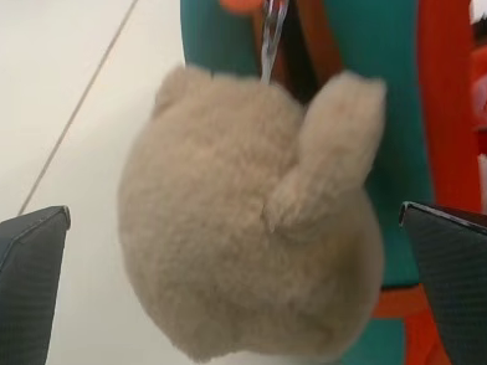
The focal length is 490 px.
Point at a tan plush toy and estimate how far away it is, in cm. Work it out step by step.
Position in the image: (249, 221)
Endpoints: (248, 351), (252, 78)
Apparent span = √((252 − 248)² + (351 − 78)²) = 273 px
True span ≈ 6.2 cm
Distance = focal length × true span ÷ apparent span = 490 × 6.2 ÷ 273 = 11.1 cm
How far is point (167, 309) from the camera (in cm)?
11.3
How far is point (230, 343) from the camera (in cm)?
10.8
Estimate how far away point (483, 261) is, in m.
0.08
